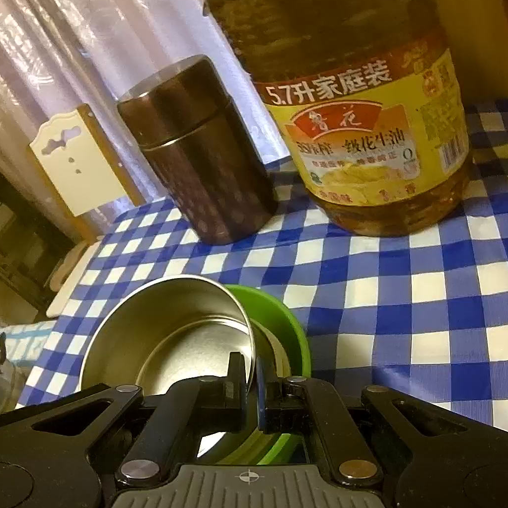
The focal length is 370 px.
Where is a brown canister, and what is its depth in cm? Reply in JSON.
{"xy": [200, 153], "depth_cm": 35.5}
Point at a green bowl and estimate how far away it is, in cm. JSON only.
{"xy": [289, 327], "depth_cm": 20.0}
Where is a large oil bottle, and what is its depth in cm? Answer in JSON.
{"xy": [364, 128], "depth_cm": 23.6}
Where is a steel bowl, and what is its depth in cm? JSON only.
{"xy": [170, 342], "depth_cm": 22.0}
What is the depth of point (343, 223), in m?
0.331
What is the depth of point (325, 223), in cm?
37.0
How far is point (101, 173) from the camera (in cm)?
123.7
